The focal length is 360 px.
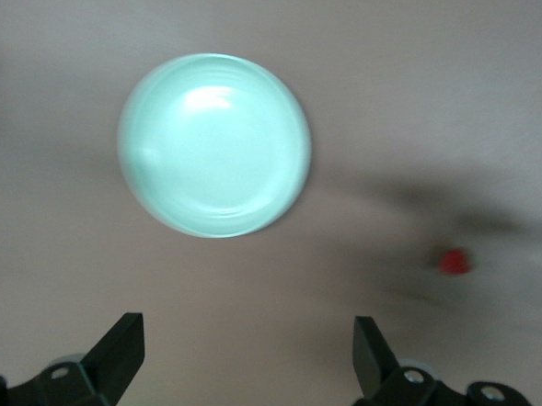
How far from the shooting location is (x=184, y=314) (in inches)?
18.36

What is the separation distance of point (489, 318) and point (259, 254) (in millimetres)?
297

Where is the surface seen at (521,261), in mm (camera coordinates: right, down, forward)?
(299, 70, 422)

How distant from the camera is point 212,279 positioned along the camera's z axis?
451mm

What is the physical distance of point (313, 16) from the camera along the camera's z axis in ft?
1.216

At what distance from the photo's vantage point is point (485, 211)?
41.0 cm

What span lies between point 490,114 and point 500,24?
3.54 inches

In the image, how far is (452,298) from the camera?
0.438 m

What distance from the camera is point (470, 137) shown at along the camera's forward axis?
1.280ft

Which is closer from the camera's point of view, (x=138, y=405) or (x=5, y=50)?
(x=5, y=50)

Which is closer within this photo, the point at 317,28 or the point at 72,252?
the point at 317,28

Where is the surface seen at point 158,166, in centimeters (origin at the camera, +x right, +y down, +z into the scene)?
(-12.9, -4.2, 41.1)

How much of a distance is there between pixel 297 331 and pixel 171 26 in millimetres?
392

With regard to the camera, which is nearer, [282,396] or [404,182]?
[404,182]

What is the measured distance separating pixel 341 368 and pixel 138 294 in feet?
0.935

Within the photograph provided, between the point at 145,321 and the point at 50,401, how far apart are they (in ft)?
1.353

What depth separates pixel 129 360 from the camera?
136 mm

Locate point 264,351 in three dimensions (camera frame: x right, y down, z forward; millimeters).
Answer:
(-9, 197, 472)

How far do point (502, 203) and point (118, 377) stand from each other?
430 millimetres

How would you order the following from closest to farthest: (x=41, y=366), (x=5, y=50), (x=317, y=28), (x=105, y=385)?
(x=105, y=385) → (x=317, y=28) → (x=5, y=50) → (x=41, y=366)

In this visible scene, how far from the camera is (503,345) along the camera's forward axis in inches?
17.74

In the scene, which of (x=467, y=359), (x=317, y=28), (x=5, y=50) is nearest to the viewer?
(x=317, y=28)

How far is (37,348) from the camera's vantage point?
1.624ft
